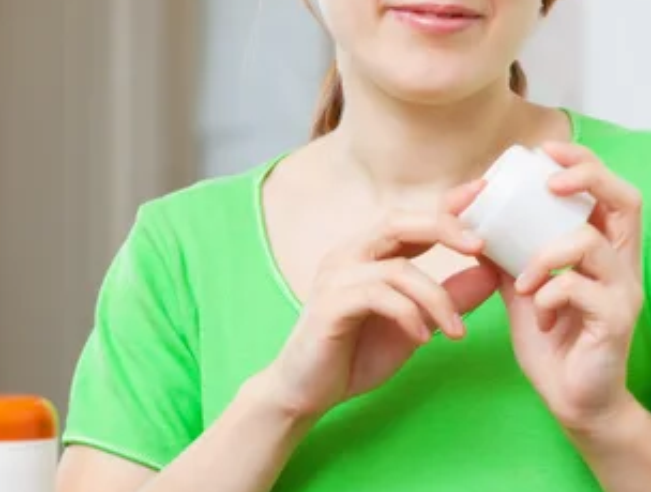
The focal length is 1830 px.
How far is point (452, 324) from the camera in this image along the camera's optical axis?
924 millimetres

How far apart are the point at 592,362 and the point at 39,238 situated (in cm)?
319

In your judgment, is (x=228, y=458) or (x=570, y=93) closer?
(x=228, y=458)

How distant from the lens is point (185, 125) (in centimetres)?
439

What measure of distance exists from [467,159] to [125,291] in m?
0.25

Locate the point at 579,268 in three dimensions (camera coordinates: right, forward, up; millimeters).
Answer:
(123, 893, -11)

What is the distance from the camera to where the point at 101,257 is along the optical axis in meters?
4.04

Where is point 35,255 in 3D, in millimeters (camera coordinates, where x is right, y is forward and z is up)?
(-637, 4007, -21)

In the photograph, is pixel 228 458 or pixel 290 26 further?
pixel 290 26

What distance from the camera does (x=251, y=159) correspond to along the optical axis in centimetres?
434

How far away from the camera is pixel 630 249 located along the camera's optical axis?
923 mm

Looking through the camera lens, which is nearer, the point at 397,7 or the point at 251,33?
the point at 397,7

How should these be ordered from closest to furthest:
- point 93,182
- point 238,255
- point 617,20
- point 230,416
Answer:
1. point 230,416
2. point 238,255
3. point 617,20
4. point 93,182

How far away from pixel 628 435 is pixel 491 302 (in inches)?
7.0

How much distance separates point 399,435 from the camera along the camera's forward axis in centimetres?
109

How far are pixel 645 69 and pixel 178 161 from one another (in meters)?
1.93

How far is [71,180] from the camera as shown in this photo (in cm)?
405

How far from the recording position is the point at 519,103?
1.22m

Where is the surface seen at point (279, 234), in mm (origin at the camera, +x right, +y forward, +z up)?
(-31, 1224, 8)

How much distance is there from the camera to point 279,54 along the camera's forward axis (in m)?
4.28

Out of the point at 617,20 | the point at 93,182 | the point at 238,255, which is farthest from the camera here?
the point at 93,182

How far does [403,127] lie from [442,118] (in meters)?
0.03

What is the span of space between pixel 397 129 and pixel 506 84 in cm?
8
